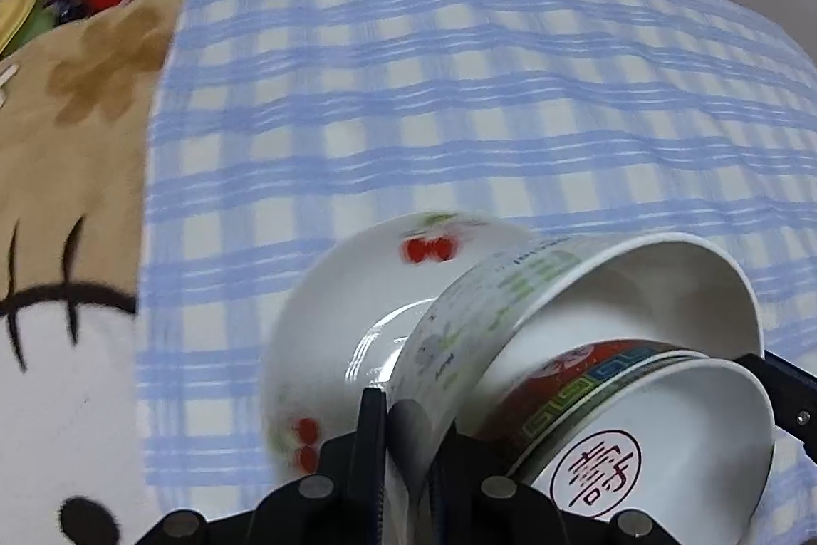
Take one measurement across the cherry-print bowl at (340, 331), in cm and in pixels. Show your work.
Real span ≈ 14.8 cm
Opposite edges: (262, 423), (458, 212)
Apparent span = √((458 − 262)² + (423 − 212)²) = 288 px
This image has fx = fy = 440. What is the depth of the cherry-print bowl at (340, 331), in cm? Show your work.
Distance = focal length × real span / apparent span = 440 × 14.8 / 288 = 22.6 cm
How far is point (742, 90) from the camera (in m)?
0.321
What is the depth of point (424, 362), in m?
0.113
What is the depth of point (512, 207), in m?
0.269
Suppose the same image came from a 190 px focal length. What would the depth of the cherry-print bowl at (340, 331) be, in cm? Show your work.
Distance = focal length × real span / apparent span = 190 × 14.8 / 288 = 9.8 cm
